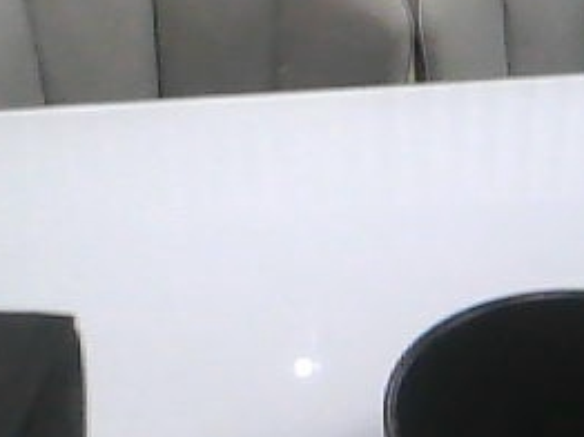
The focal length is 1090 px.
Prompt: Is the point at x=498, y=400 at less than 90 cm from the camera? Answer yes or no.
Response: yes

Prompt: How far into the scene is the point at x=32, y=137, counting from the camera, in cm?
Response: 82.2 cm

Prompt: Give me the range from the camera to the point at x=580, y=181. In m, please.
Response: 0.744 m

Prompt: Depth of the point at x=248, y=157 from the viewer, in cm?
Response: 78.9 cm

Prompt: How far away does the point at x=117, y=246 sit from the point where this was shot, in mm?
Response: 678 mm

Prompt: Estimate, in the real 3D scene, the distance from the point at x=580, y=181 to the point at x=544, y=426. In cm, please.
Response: 30.2 cm

